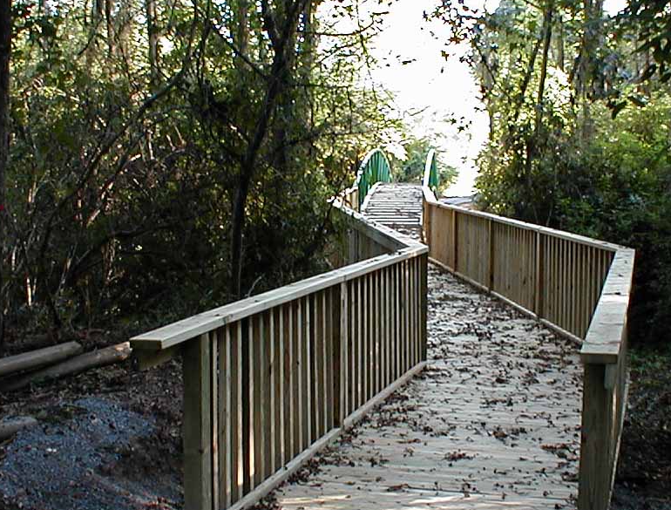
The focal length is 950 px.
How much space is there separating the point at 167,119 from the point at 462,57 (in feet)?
8.63

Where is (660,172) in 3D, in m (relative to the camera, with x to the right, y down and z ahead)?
(4.31, -1.10, 12.34)

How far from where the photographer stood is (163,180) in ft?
27.2

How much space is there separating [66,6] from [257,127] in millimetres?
1711

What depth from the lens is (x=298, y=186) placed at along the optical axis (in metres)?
8.62

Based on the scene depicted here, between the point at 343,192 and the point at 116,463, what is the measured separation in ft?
14.9

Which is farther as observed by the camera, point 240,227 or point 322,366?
point 240,227

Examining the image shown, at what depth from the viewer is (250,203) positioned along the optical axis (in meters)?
8.44

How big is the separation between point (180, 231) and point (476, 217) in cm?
685

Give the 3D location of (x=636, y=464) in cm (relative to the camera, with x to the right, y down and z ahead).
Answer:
(231, 161, 709)

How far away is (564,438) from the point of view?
250 inches

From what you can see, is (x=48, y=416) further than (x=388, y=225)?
No

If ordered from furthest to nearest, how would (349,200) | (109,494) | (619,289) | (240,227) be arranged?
(349,200)
(240,227)
(619,289)
(109,494)

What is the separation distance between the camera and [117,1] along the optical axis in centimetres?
1079

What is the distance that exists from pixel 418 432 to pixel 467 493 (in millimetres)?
1331

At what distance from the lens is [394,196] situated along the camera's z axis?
86.7 feet

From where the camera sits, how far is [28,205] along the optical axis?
7664mm

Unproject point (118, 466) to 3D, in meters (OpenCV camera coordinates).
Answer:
(-1.18, 1.17, 5.31)

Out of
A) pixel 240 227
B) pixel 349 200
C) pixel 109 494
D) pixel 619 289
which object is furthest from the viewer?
pixel 349 200

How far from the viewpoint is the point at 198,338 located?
4309 mm

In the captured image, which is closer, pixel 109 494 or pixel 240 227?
pixel 109 494

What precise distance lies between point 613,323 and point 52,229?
4925 millimetres

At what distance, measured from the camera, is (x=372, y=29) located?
8519mm
